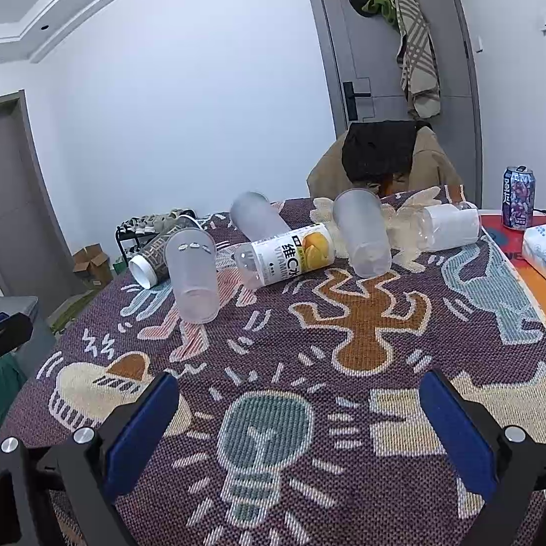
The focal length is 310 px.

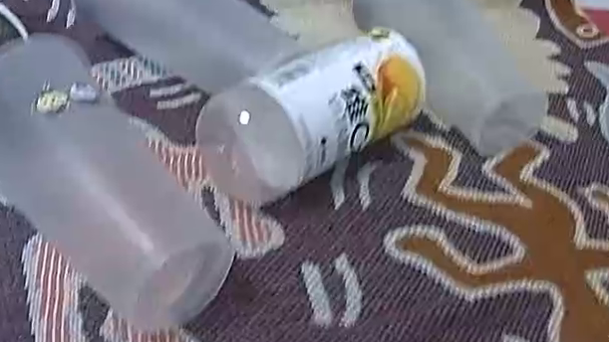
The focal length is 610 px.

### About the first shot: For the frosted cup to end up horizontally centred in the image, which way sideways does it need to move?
left

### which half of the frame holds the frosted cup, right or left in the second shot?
left

